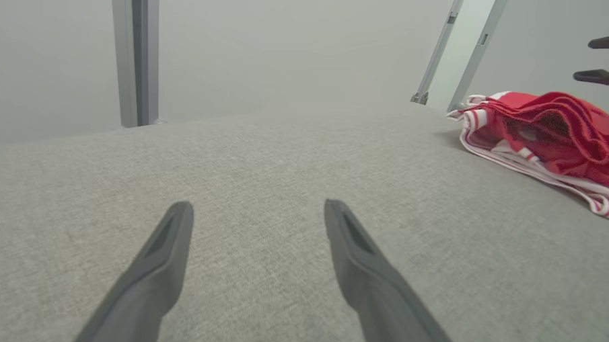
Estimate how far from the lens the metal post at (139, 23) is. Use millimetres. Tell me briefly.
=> It's roughly 495 millimeters from the lens.
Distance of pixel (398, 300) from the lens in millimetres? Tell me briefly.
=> 71 millimeters, roughly.
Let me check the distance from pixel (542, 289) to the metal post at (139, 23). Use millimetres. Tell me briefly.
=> That's roughly 572 millimeters.
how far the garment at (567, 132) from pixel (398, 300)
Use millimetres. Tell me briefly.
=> Looks like 321 millimeters.
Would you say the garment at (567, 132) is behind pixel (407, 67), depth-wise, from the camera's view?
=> No
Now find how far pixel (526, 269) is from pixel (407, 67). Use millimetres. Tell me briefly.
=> About 997 millimeters, straight-line.
